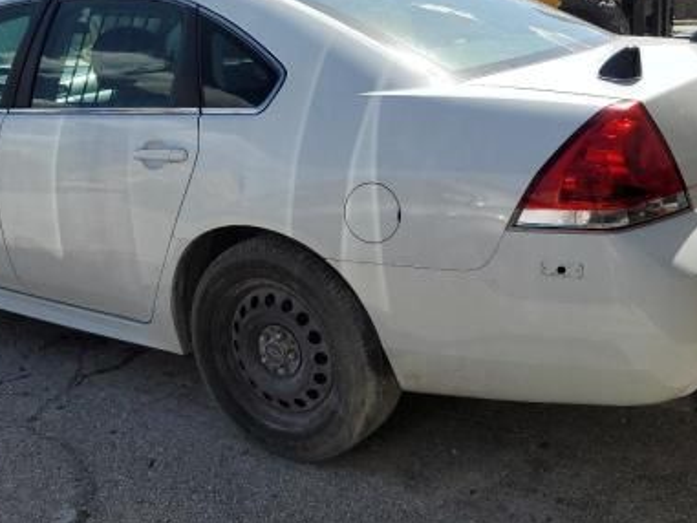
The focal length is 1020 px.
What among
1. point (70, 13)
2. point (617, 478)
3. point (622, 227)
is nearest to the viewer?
point (622, 227)

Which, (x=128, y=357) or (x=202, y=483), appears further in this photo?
(x=128, y=357)

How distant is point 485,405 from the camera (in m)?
3.79

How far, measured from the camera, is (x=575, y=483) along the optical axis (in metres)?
3.23

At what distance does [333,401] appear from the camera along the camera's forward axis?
3.24 metres

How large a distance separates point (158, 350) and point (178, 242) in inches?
32.2

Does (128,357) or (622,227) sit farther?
(128,357)

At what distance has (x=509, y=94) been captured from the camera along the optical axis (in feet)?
9.45

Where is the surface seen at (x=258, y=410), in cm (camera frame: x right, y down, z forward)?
(-30, 50, 344)

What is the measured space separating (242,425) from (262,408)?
117mm

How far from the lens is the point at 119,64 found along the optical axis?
3.66 meters

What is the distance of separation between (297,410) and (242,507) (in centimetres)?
38

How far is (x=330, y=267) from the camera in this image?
311 centimetres

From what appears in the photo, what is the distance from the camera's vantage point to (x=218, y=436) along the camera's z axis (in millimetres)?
3621

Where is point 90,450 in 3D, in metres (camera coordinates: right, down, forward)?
(-0.90, 0.66, 3.53)

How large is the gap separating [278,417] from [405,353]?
1.94 feet

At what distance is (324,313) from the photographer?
313 cm

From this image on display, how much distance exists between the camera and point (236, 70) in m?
3.32

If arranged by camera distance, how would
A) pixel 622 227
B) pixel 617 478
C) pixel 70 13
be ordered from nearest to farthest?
1. pixel 622 227
2. pixel 617 478
3. pixel 70 13

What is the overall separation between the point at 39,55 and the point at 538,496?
246 centimetres

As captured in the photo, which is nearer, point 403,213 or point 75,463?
point 403,213

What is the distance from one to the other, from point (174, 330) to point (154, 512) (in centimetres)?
71

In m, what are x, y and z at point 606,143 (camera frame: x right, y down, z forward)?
(0.67, -0.31, 2.71)
